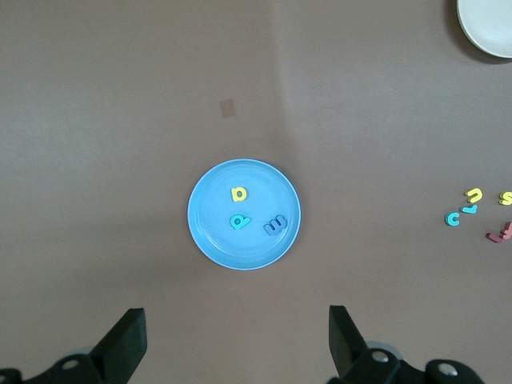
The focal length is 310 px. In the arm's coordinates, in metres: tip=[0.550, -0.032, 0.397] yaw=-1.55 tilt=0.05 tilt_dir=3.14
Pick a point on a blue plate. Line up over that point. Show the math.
Blue plate: at (244, 206)
Where the gripper would land: (253, 199)
Offset right in the picture: about -0.016 m
Offset up in the picture: about -0.011 m
Picture right, in the arm's axes = (cos(yaw), sin(yaw)) = (cos(-1.55), sin(-1.55)) = (0.021, -1.000)
Picture up, in the arm's axes = (-sin(yaw), cos(yaw)) = (1.000, 0.021)
Move = offset right * picture right + offset up * picture up = -0.016 * (0.021, -1.000) + (-0.011) * (1.000, 0.021) = (-0.011, 0.016) m
Goal = tip + move = (0.550, -0.032) + (-0.011, 0.016) = (0.539, -0.016) m
Length of the move = sqrt((-0.011)^2 + 0.016^2) = 0.019 m
Lined up before moving (within 0.02 m)? 0.019 < 0.02, so yes
